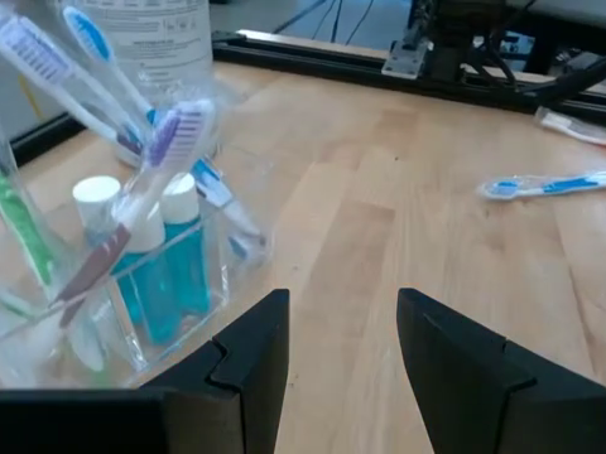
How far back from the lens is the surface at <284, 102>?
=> 20.8 inches
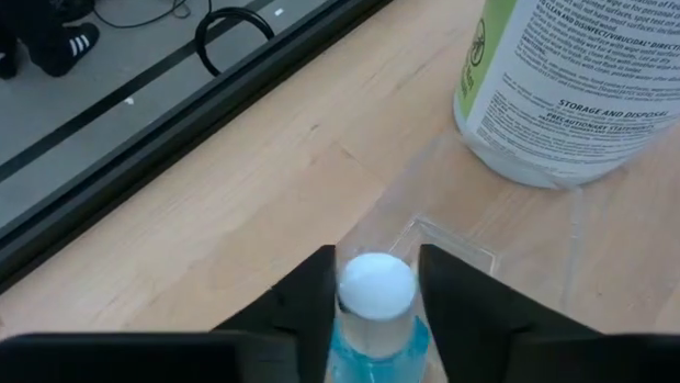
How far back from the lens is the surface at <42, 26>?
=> 53.3 inches
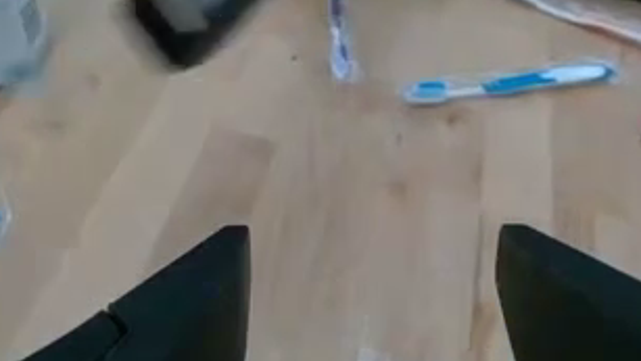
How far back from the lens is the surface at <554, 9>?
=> 23.4 inches
